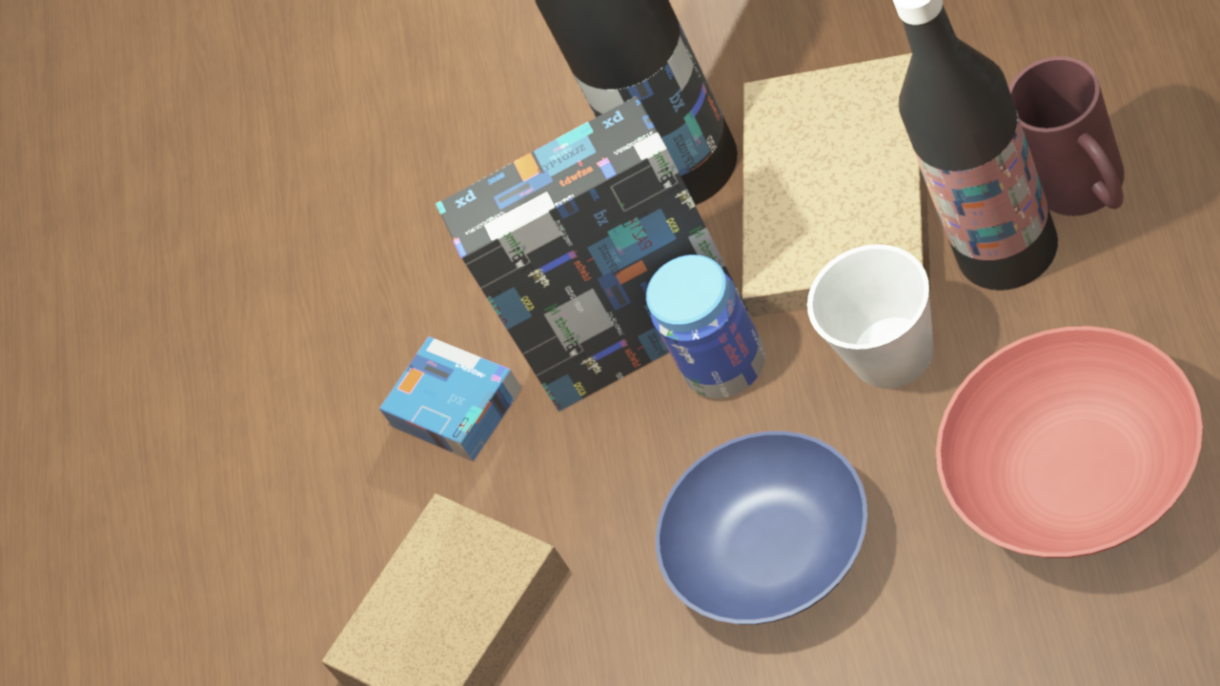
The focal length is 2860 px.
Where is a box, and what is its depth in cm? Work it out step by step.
Position in the image: (580, 248)
Edge pixels: (494, 309), (693, 202)
Size in pixels = √((693 − 494)² + (309 − 202)²) = 226 px
Actual size ≈ 16.1 cm
Distance from the camera = focal length × actual size / size in pixels = 2860 × 16.1 / 226 = 203.7 cm
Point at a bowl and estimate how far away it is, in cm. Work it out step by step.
Position in the image: (1069, 442)
Edge pixels: (937, 442), (1200, 442)
Size in pixels = 1200 − 937 = 263 px
Actual size ≈ 18.0 cm
Distance from the camera = focal length × actual size / size in pixels = 2860 × 18.0 / 263 = 195.7 cm
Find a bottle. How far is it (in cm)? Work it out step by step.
Position in the image: (973, 154)
Edge pixels: (916, 157), (1020, 122)
Size in pixels = √((1020 − 916)² + (157 − 122)²) = 110 px
Actual size ≈ 7.5 cm
Distance from the camera = focal length × actual size / size in pixels = 2860 × 7.5 / 110 = 195.0 cm
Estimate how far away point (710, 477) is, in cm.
204.8
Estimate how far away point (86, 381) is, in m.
2.32
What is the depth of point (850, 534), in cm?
199.3
